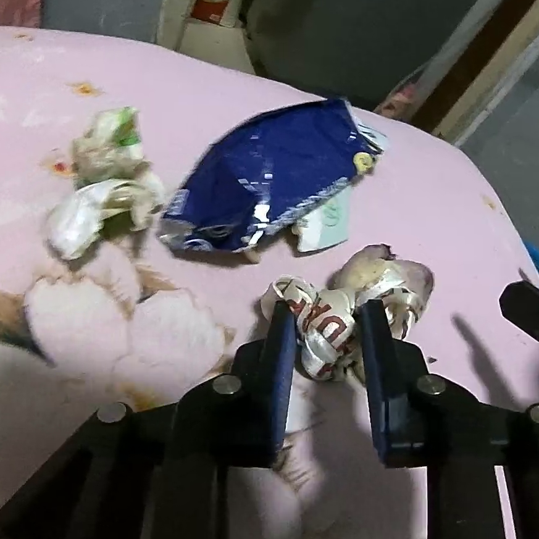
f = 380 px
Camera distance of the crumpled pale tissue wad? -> Roughly 107 mm
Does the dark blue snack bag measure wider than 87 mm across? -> No
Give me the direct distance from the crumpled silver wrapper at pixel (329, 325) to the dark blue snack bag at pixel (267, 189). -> Roughly 56 mm
